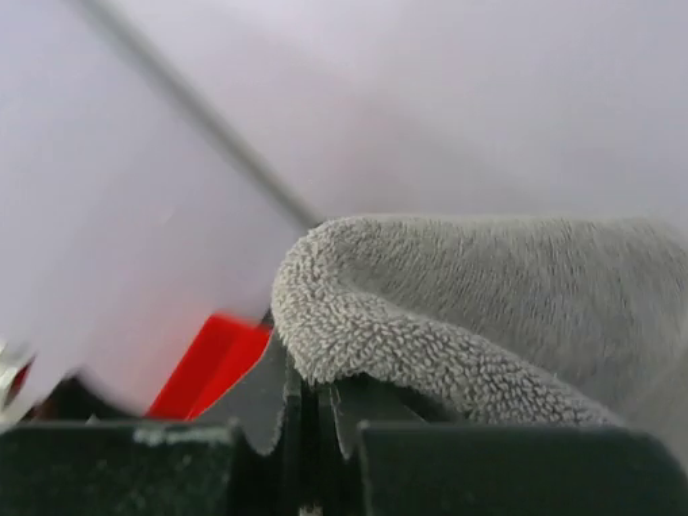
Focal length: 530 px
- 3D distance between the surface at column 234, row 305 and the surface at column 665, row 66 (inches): 33.1
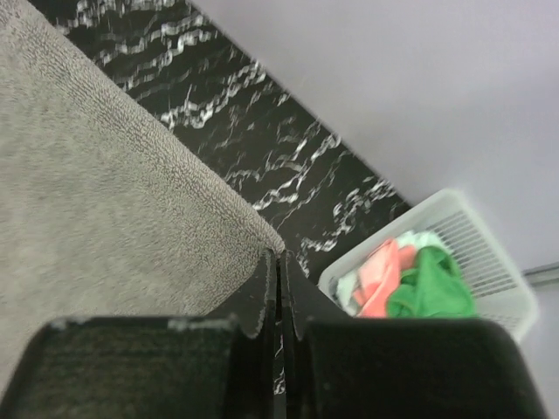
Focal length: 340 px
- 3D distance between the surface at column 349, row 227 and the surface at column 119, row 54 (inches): 20.8
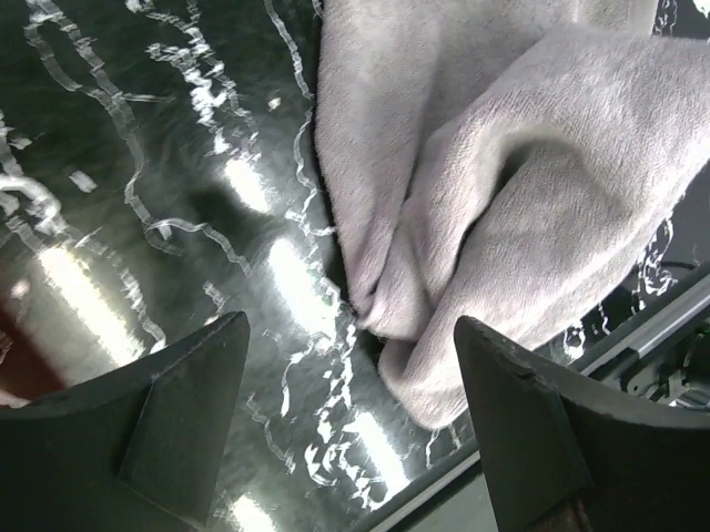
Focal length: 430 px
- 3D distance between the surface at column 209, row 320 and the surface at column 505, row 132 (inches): 7.2
